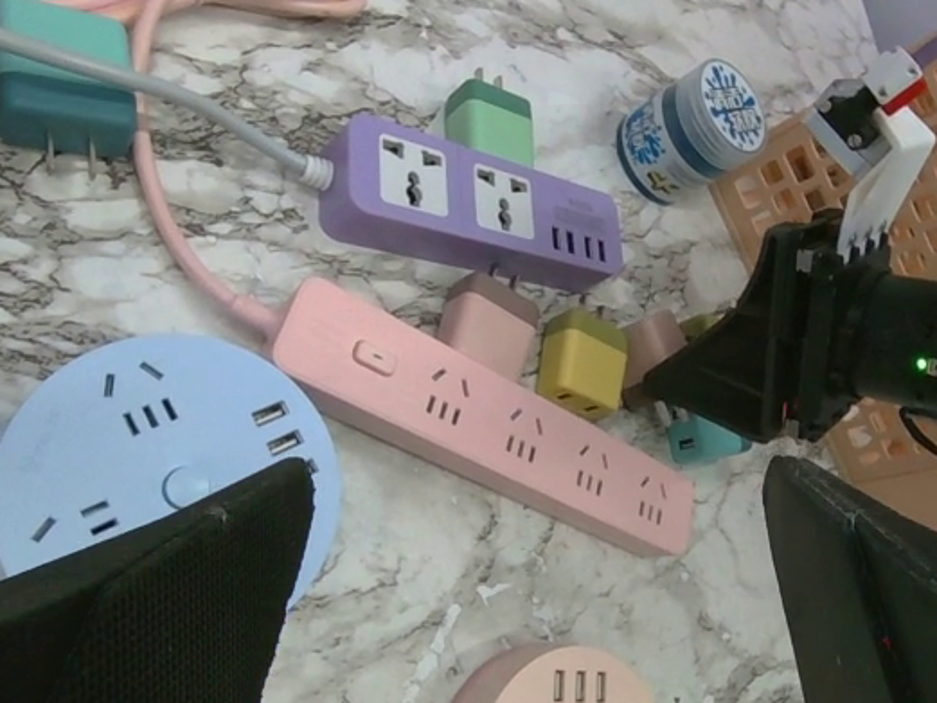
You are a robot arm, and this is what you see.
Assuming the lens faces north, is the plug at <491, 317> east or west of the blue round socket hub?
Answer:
East
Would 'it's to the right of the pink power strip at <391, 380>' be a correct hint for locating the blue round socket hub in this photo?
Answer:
No
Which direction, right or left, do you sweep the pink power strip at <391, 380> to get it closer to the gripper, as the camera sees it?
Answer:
Right
